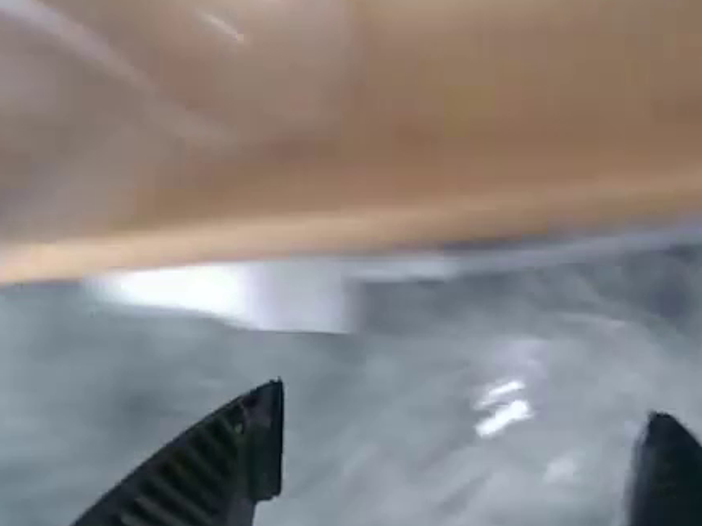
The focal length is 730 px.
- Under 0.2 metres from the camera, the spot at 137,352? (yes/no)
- yes
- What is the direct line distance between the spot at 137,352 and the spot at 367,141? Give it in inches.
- Close to 2.4 inches.
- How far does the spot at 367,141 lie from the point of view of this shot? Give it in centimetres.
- I'd estimate 12.6 centimetres.
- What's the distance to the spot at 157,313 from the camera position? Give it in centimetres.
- The spot at 157,313 sits about 14.1 centimetres away.
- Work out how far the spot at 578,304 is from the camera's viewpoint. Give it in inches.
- It's roughly 5.1 inches from the lens.
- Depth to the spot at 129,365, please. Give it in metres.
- About 0.144 metres from the camera.
